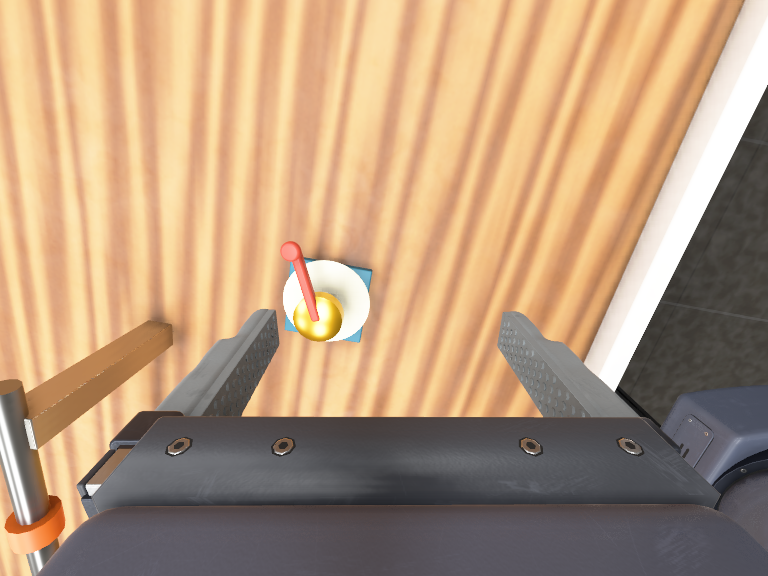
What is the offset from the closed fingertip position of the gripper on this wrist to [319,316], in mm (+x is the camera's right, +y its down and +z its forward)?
(-80, 14, 224)

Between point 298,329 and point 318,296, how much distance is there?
50 millimetres

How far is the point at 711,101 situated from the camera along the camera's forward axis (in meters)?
0.352

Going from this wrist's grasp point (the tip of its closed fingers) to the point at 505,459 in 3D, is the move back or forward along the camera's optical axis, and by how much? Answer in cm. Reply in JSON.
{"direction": "back", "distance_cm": 9.9}

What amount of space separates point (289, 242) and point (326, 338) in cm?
12.7

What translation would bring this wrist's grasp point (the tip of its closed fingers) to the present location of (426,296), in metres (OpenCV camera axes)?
(0.057, -0.008, 0.293)

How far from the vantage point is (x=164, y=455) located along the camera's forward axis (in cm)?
6.3

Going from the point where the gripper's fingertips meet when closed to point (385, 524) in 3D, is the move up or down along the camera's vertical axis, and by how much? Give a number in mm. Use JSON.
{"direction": "down", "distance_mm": 17}

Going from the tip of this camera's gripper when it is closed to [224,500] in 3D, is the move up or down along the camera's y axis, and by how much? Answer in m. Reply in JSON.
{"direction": "down", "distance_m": 0.017}

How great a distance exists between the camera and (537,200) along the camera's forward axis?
40.9cm

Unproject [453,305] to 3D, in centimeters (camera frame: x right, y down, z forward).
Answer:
(9.8, 2.5, 45.9)

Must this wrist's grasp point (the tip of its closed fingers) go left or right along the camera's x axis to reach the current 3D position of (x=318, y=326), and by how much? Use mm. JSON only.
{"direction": "left", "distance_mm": 82}

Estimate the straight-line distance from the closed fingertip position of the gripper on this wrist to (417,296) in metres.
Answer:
0.297

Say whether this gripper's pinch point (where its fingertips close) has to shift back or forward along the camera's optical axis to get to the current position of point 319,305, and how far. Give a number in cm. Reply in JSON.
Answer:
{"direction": "forward", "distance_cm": 22.1}

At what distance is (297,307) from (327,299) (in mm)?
38

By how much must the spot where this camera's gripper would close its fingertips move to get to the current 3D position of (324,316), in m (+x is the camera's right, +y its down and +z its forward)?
(-0.074, 0.014, 0.224)

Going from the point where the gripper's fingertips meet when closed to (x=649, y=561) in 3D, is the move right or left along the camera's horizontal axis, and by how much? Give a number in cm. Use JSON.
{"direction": "right", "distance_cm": 3.6}

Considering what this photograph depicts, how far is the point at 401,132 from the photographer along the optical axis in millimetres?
388

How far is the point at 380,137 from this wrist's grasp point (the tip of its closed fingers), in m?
0.303

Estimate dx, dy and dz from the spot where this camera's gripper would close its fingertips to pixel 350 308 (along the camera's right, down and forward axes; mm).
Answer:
(-49, 8, 287)
